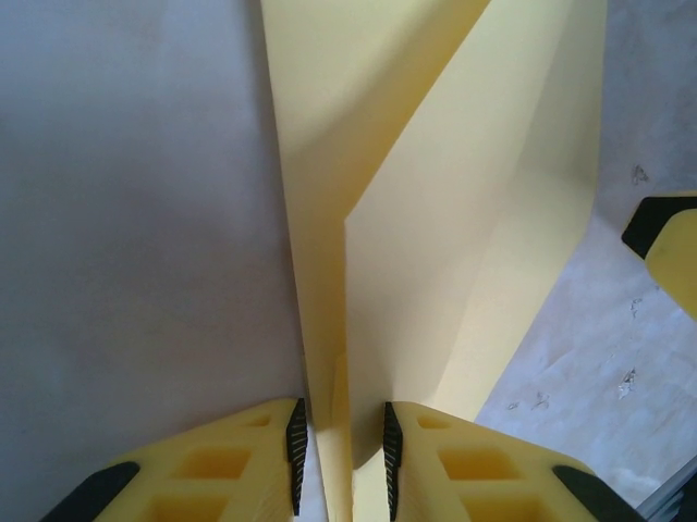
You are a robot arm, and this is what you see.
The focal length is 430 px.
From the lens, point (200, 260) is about 7 cm away.
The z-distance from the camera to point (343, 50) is 7 cm.
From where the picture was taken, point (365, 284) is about 9 cm away.
